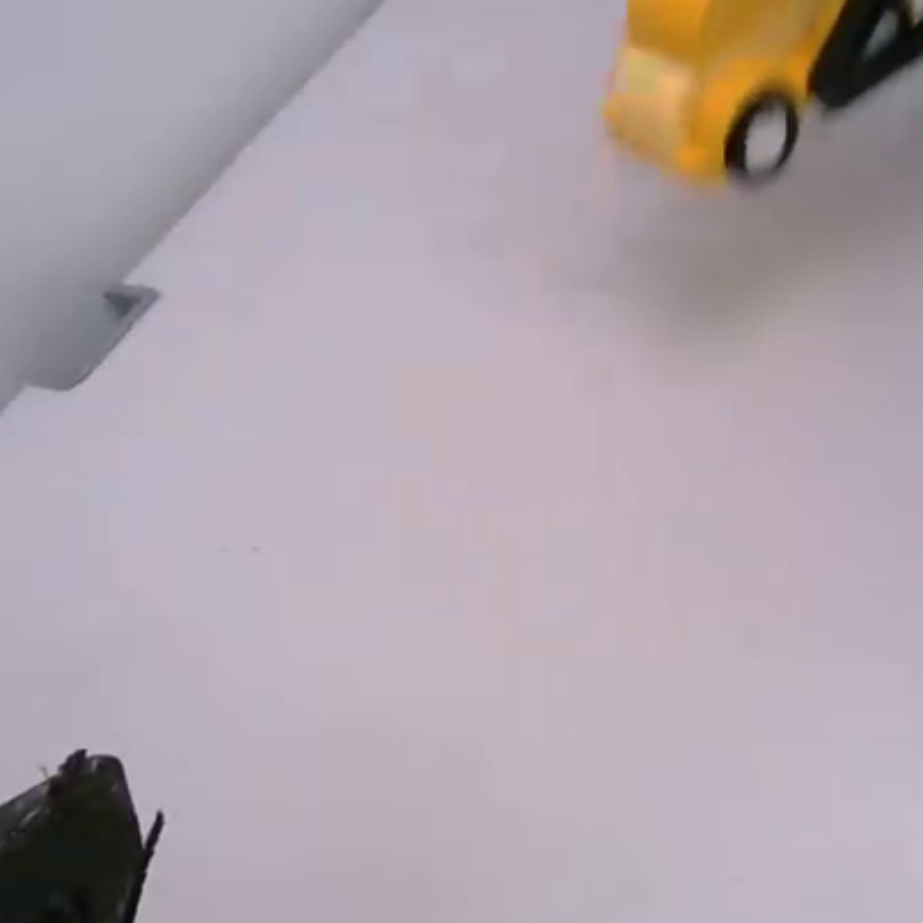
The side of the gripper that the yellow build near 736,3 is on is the right.
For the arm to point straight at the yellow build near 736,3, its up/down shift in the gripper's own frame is 8 centimeters up.
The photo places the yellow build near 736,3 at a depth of 24 centimeters.
